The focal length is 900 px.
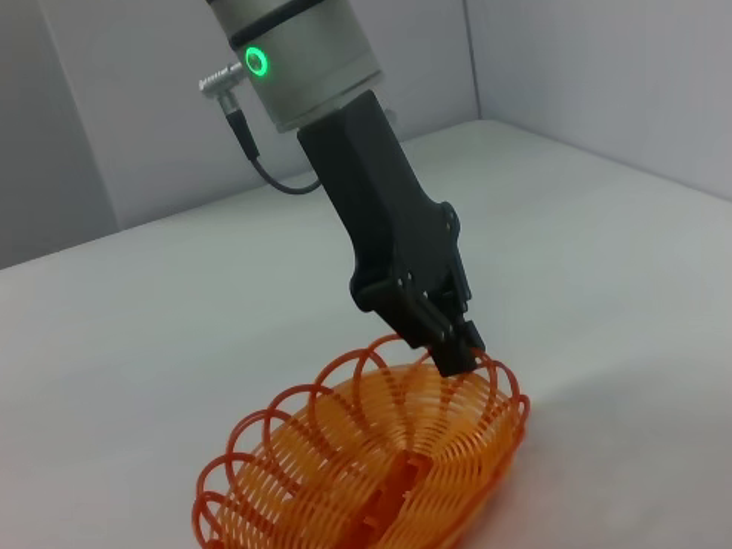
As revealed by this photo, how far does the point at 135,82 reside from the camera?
32.23 inches

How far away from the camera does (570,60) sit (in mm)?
766

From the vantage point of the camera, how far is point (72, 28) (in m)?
0.786

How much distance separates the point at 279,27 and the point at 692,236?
1.194ft

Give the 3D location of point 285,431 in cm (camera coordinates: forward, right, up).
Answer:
(43.9, -3.9, -7.7)

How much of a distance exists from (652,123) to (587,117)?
8.5 cm

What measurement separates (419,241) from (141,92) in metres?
0.515

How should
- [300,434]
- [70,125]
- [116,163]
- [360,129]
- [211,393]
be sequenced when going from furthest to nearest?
[70,125] → [116,163] → [211,393] → [300,434] → [360,129]

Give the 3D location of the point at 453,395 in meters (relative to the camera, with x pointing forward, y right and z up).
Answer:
(0.445, 0.043, -0.060)

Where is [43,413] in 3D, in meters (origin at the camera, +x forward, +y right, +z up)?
(0.564, -0.202, -0.087)

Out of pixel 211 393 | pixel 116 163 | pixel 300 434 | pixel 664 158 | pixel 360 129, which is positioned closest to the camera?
pixel 360 129

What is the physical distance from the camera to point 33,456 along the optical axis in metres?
0.521

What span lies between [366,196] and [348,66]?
5.3 centimetres

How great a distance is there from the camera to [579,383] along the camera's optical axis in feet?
1.564

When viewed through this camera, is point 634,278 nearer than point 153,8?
Yes

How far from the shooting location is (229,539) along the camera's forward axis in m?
0.377

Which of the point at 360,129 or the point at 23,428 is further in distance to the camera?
the point at 23,428

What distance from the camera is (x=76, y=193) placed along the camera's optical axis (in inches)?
46.00

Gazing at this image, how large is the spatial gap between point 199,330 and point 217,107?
0.983 ft

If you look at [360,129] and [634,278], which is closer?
[360,129]

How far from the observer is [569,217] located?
2.196 ft

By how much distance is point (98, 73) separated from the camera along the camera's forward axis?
0.806 m
